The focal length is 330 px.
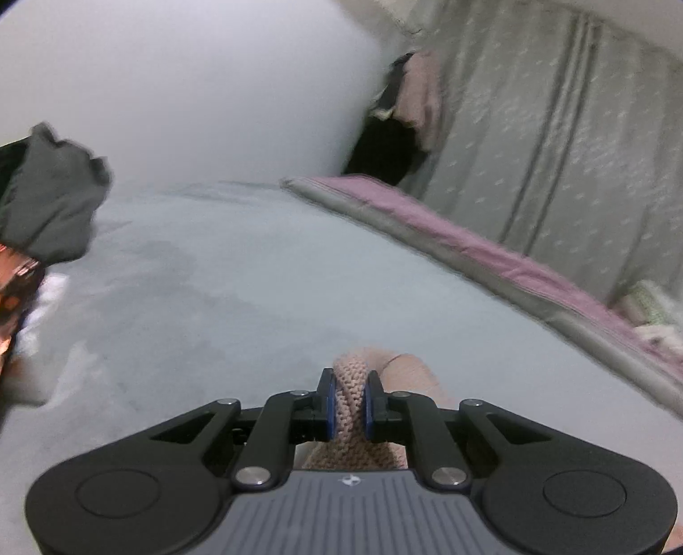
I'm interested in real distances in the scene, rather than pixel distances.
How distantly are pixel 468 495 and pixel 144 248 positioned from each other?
471mm

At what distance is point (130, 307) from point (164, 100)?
133.0 centimetres

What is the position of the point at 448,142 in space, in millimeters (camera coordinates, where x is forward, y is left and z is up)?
(2219, -772, 1003)

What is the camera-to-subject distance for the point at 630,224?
1594mm

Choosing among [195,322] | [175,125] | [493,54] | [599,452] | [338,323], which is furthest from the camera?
[493,54]

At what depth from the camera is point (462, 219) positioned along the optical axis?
2.212m

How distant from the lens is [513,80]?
1893mm

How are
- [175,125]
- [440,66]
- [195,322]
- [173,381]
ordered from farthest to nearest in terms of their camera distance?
[440,66] → [175,125] → [195,322] → [173,381]

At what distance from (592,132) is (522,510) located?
101.05 inches

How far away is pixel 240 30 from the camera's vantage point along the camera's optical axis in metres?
1.243

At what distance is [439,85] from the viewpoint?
2195 mm

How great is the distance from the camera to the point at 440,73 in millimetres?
2188

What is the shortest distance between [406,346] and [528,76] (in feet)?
8.093

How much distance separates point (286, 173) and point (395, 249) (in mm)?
1327

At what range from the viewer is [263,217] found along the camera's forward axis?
0.748 m

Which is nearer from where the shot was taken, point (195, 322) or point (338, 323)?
point (195, 322)

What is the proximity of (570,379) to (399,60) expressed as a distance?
2510mm

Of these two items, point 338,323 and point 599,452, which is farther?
point 338,323

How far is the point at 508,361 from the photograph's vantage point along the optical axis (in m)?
0.480

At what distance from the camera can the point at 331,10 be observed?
1555 mm

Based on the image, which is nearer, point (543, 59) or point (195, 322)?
point (195, 322)

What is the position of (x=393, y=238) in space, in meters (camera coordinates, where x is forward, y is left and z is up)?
(1.025, -0.161, 0.122)

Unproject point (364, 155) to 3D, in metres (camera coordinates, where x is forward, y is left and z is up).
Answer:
(2.334, -0.168, 0.897)
